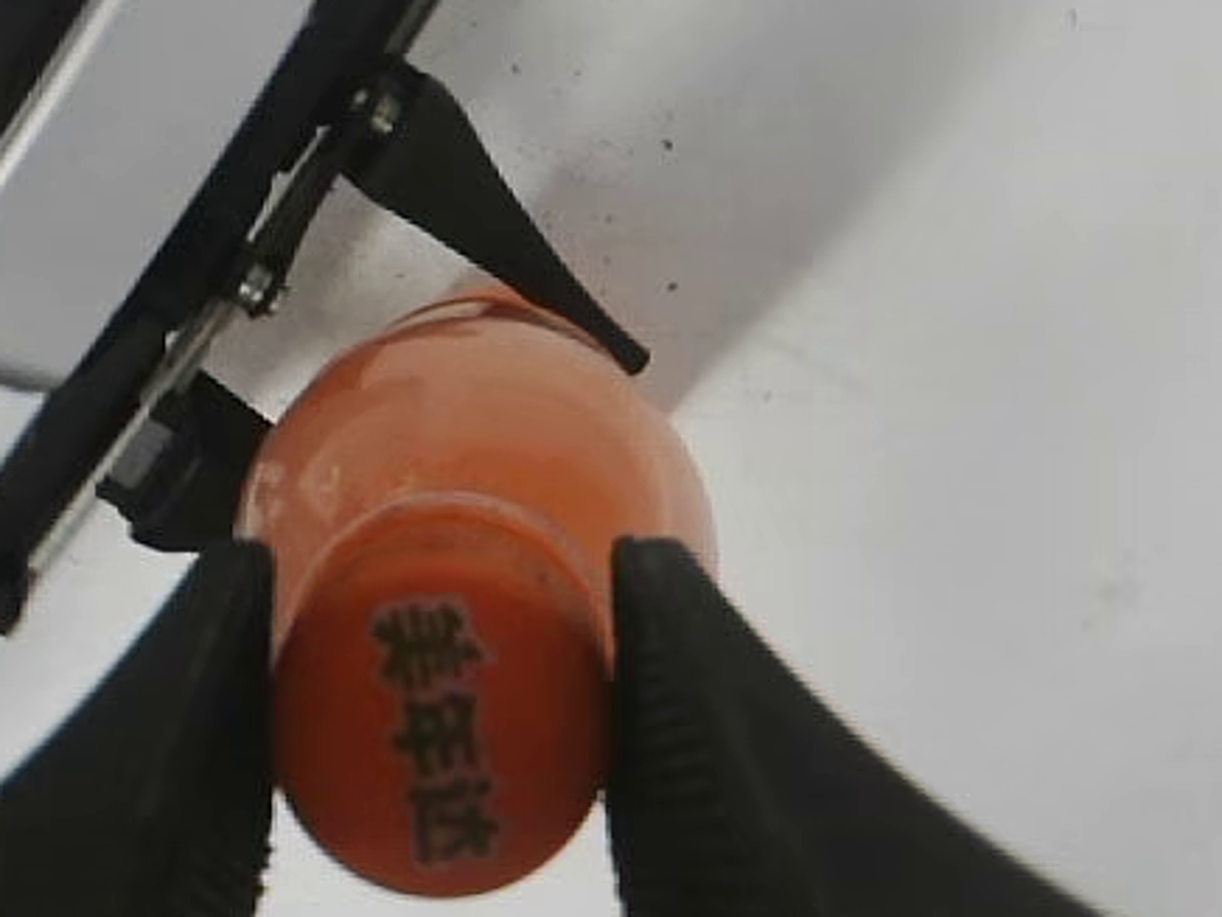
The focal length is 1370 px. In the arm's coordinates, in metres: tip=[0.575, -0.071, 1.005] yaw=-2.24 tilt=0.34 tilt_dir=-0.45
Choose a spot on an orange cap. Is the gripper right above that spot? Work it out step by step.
Orange cap: at (433, 708)
Where the gripper would land: (446, 649)
Offset right in the picture ≈ -0.001 m
Offset up in the picture ≈ -0.001 m
Picture right, in the arm's axes = (cos(yaw), sin(yaw)) = (cos(-2.24), sin(-2.24)) = (-0.620, -0.784)
Picture up, in the arm's axes = (-sin(yaw), cos(yaw)) = (0.784, -0.620)
Move = offset right × picture right + offset up × picture up = -0.001 × (-0.620, -0.784) + (-0.001) × (0.784, -0.620) = (0.000, 0.001) m
Target = tip + move = (0.575, -0.071) + (0.000, 0.001) = (0.575, -0.070) m
Distance to move = √(0.000² + 0.001²) = 0.001 m
Lined up (within 0.02 m)? 0.001 < 0.02, so yes
